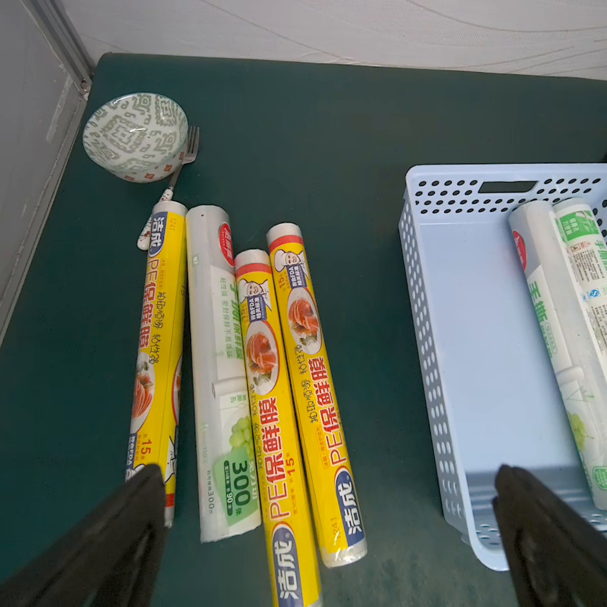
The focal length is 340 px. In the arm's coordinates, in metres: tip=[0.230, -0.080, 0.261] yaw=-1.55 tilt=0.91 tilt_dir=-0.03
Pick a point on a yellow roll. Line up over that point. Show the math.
Yellow roll: pixel (338, 523)
Spot straight below the gripper: (322, 472)
Error right in the picture ≈ 0.014 m
Error up in the picture ≈ -0.035 m
Picture right, in the arm's axes = (cos(yaw), sin(yaw)) = (cos(-1.55), sin(-1.55)) = (0.021, -1.000)
Picture up, in the arm's axes = (-sin(yaw), cos(yaw)) = (1.000, 0.021)
Move = error right * picture right + error up * picture up = 0.014 * (0.021, -1.000) + (-0.035) * (1.000, 0.021) = (-0.035, -0.015) m
New position = tip + move = (0.230, -0.080) + (-0.035, -0.015) = (0.195, -0.095) m
Distance to move = sqrt((-0.035)^2 + (-0.015)^2) = 0.038 m
Lined up already (within 0.02 m)? 0.038 >= 0.02, so no
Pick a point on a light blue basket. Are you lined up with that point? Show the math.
Light blue basket: pixel (497, 416)
Spot straight below the gripper: (322, 472)
Error right in the picture ≈ 0.178 m
Error up in the picture ≈ 0.046 m
Picture right, in the arm's axes = (cos(yaw), sin(yaw)) = (cos(-1.55), sin(-1.55)) = (0.021, -1.000)
Picture up, in the arm's axes = (-sin(yaw), cos(yaw)) = (1.000, 0.021)
Move = error right * picture right + error up * picture up = 0.178 * (0.021, -1.000) + 0.046 * (1.000, 0.021) = (0.050, -0.177) m
New position = tip + move = (0.230, -0.080) + (0.050, -0.177) = (0.280, -0.257) m
Distance to move = sqrt(0.050^2 + (-0.177)^2) = 0.184 m
Lined up (within 0.02 m)? 0.184 >= 0.02, so no
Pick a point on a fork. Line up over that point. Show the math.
Fork: pixel (183, 155)
Spot straight below the gripper: (322, 472)
Error right in the picture ≈ -0.174 m
Error up in the picture ≈ 0.331 m
Picture right, in the arm's axes = (cos(yaw), sin(yaw)) = (cos(-1.55), sin(-1.55)) = (0.021, -1.000)
Picture up, in the arm's axes = (-sin(yaw), cos(yaw)) = (1.000, 0.021)
Move = error right * picture right + error up * picture up = -0.174 * (0.021, -1.000) + 0.331 * (1.000, 0.021) = (0.327, 0.181) m
New position = tip + move = (0.230, -0.080) + (0.327, 0.181) = (0.557, 0.101) m
Distance to move = sqrt(0.327^2 + 0.181^2) = 0.374 m
Lined up already (within 0.02 m)? 0.374 >= 0.02, so no
